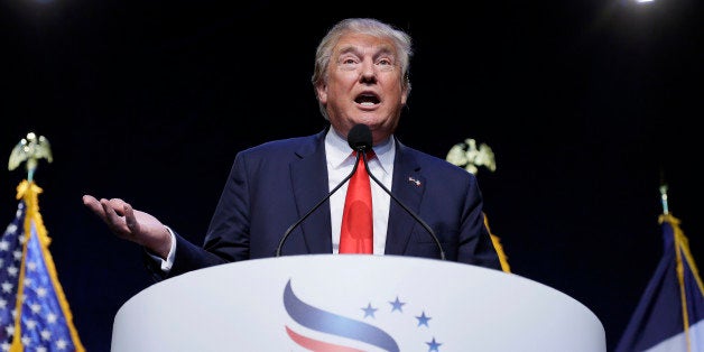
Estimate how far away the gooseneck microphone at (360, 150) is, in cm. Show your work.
Edges: (364, 124), (280, 255)
Actual size parallel to the image plane ≈ 24.3 cm
Size in pixels = √((364 - 280)² + (255 - 124)²) = 156 px
Focal length ≈ 2960 px
Distance from the camera = focal length × actual size / size in pixels = 2960 × 24.3 / 156 = 461.1 cm
